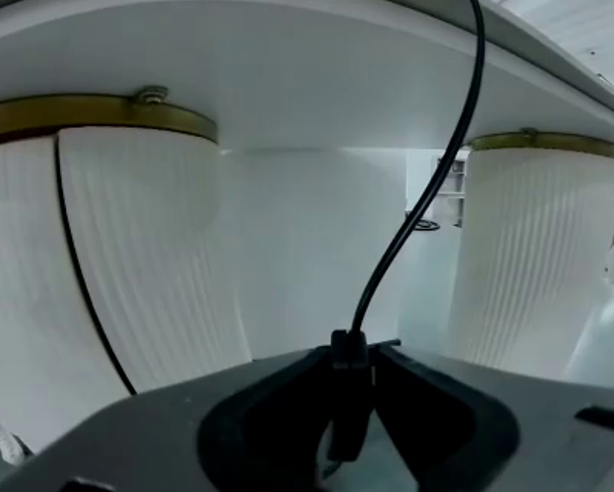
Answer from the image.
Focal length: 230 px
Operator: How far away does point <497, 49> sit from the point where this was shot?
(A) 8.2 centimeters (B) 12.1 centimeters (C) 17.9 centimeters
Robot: A
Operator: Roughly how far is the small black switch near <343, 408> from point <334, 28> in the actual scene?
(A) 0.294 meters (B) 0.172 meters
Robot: B
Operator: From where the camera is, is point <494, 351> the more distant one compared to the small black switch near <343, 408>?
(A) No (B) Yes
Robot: B
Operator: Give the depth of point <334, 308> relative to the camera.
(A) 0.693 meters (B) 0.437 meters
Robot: A
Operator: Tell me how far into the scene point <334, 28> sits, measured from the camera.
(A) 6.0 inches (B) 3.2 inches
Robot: B
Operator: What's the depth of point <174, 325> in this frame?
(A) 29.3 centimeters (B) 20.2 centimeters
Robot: B
